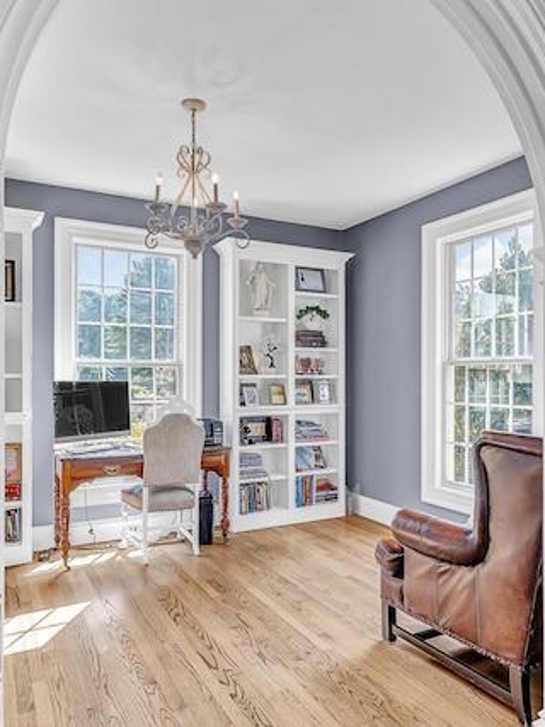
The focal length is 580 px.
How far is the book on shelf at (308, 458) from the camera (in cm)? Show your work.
Edge pixels: (294, 460), (325, 460)
Real size ≈ 28.1 cm
Apparent size = 325 - 294 = 31 px
Distance = focal length * real size / apparent size = 580 * 28.1 / 31 = 525.7 cm
